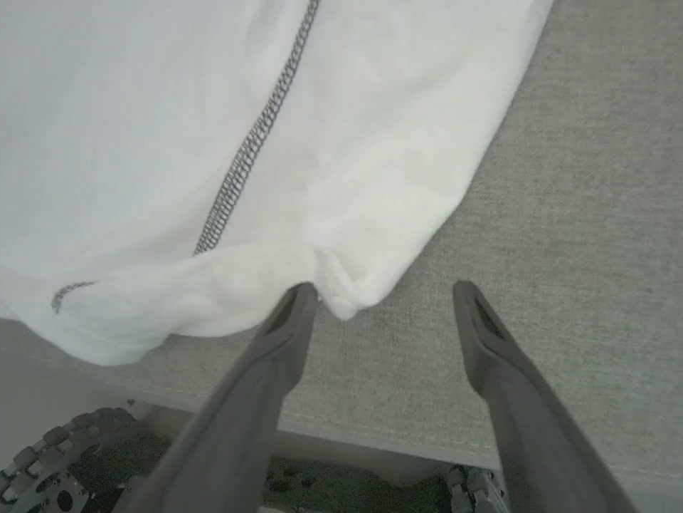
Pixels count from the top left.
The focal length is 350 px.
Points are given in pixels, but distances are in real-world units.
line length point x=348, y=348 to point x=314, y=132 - 3.3 inches.
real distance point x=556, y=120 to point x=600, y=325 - 2.8 inches.
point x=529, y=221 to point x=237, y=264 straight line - 4.1 inches.
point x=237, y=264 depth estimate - 5.1 inches.
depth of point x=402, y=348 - 5.3 inches.
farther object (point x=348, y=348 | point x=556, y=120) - Point x=348, y=348.
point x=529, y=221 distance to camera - 4.7 inches.
